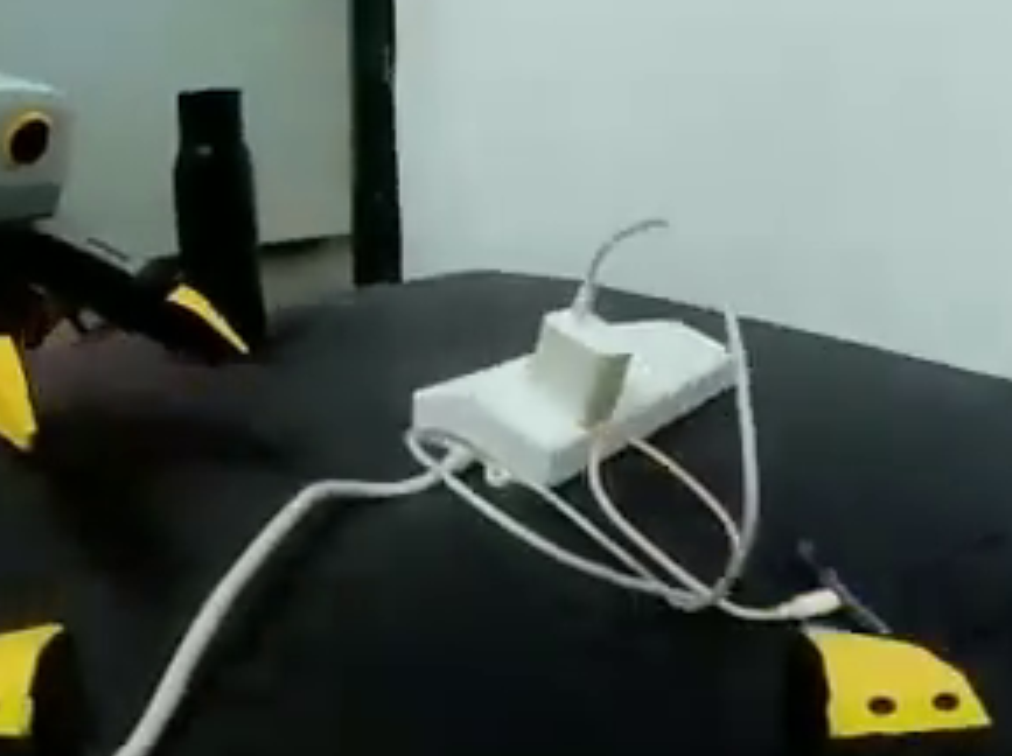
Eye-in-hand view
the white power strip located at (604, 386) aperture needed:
8cm
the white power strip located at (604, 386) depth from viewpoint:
36cm
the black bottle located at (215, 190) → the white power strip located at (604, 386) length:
34cm
